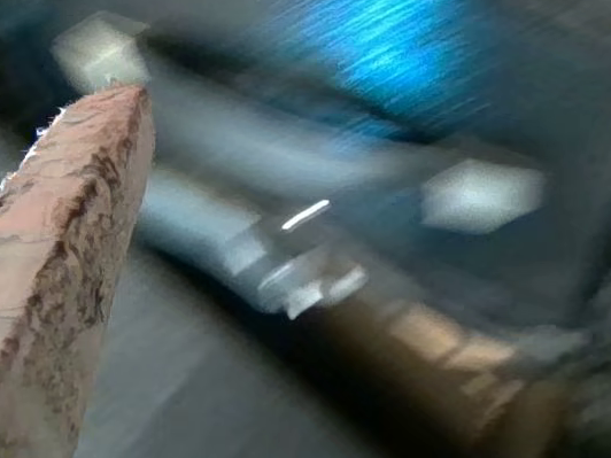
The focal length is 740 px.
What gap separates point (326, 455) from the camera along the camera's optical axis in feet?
2.761

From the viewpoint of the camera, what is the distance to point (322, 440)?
0.839 m

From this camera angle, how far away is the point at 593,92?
0.194 metres

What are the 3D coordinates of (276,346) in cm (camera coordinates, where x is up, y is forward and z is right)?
(-12.6, 82.4, -3.0)

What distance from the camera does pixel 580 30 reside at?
0.589 ft

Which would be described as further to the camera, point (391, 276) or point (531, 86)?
point (391, 276)

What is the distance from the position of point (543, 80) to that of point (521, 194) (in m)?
0.055

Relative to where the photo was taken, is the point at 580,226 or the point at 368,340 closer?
the point at 580,226

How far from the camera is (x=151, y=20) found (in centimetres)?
28.3

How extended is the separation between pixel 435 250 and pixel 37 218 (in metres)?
0.227

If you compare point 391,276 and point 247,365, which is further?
point 247,365

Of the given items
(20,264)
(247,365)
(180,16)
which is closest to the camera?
(20,264)

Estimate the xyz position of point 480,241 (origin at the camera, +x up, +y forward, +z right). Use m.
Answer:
(-0.005, 0.281, 0.068)

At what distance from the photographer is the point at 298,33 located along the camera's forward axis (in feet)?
0.797

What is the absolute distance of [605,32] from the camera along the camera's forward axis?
17.6 cm

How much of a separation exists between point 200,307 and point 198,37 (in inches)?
20.47

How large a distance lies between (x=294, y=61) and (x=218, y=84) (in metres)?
0.041

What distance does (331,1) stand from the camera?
0.223m

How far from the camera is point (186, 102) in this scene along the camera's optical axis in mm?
290

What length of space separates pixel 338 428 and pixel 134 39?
2.122 feet

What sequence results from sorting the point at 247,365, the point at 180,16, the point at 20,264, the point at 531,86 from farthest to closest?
1. the point at 247,365
2. the point at 180,16
3. the point at 531,86
4. the point at 20,264

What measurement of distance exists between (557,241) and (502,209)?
0.074 feet

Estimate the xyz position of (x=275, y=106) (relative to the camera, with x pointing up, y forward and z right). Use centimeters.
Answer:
(4.6, 27.4, -1.1)
